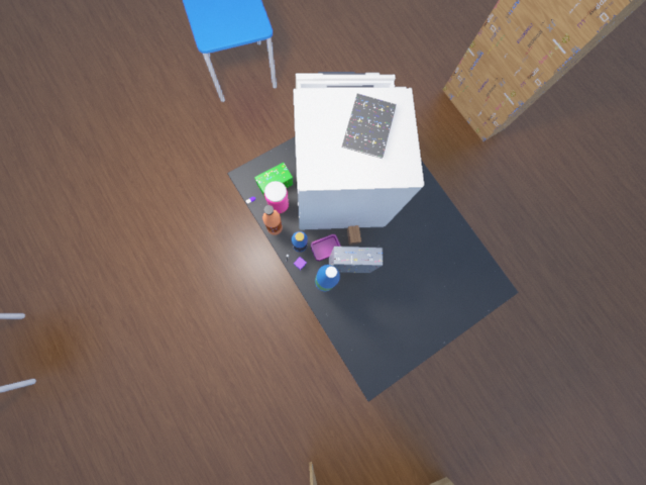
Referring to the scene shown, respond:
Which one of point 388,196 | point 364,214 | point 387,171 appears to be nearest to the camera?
point 387,171

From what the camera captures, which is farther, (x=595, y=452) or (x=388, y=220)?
(x=595, y=452)

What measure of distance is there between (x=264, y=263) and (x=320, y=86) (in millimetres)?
1218

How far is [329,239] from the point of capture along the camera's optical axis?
1.293 m

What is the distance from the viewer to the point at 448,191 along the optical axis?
7.342 ft

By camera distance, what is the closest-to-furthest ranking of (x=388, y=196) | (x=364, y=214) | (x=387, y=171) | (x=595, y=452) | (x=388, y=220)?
(x=387, y=171)
(x=388, y=196)
(x=364, y=214)
(x=388, y=220)
(x=595, y=452)

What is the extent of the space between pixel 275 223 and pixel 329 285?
0.966 ft

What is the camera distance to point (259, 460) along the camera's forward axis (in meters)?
1.820

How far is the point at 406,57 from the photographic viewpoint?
96.48 inches

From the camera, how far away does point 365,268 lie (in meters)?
1.149

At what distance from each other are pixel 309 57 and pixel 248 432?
252.9 cm

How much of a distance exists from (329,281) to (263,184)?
1.561 ft

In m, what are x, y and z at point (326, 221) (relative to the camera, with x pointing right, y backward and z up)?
(0.013, -1.204, 0.077)

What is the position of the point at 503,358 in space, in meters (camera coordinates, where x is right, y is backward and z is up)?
(1.120, -2.021, -0.719)

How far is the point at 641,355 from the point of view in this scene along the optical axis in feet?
6.819

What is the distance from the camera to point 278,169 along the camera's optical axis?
1.264m

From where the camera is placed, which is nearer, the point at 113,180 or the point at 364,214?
the point at 364,214

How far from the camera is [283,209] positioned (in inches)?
50.07

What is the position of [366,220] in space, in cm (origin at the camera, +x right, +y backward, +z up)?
(16.5, -122.1, 8.2)

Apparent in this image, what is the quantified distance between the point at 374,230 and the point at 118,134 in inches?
75.65

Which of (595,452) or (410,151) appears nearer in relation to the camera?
(410,151)

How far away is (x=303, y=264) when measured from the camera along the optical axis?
1235 mm

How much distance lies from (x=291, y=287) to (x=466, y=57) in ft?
6.039
